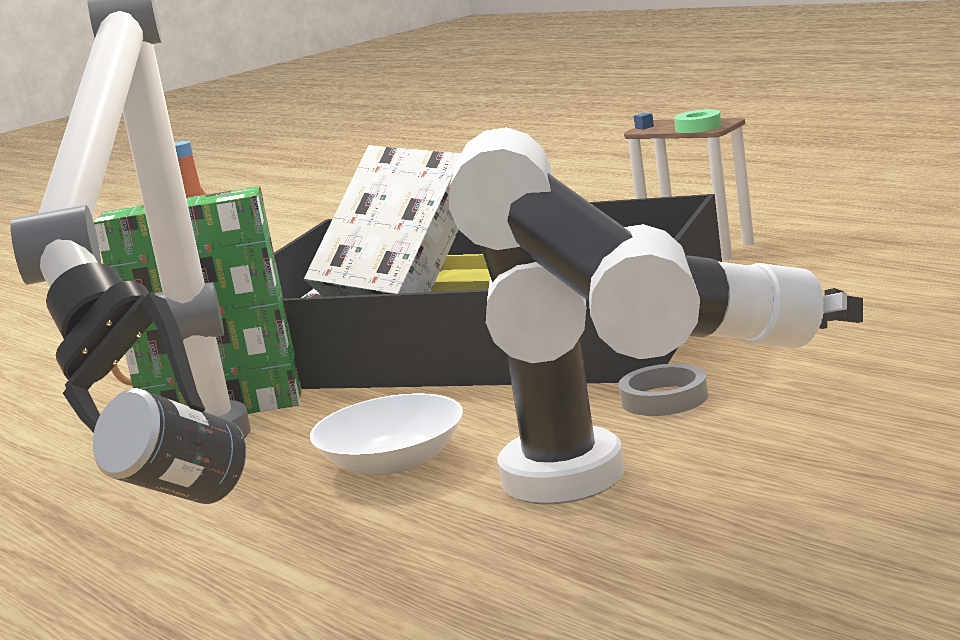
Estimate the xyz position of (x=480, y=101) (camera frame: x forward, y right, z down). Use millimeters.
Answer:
(3876, 1, -557)

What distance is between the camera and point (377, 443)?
67.29 inches

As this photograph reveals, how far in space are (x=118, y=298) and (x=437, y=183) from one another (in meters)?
0.713

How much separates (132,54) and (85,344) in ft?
1.417

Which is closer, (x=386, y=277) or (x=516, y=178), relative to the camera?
(x=516, y=178)

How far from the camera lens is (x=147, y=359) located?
1.859 metres

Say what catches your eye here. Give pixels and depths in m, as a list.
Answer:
- box (388, 226): 1.964 m

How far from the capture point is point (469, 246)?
223.5 centimetres

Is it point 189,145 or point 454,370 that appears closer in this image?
point 454,370

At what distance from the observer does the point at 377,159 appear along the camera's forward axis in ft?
6.680

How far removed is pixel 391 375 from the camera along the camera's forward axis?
1893 millimetres

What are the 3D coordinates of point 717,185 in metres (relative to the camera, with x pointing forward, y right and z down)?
(2.166, 0.338, -0.192)

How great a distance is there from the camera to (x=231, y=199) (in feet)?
5.928

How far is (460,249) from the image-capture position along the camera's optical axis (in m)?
2.242

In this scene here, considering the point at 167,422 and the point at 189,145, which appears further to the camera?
the point at 189,145

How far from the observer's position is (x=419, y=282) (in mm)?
1930

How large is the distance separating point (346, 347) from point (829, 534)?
2.456ft

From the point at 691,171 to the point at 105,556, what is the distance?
1.532 m
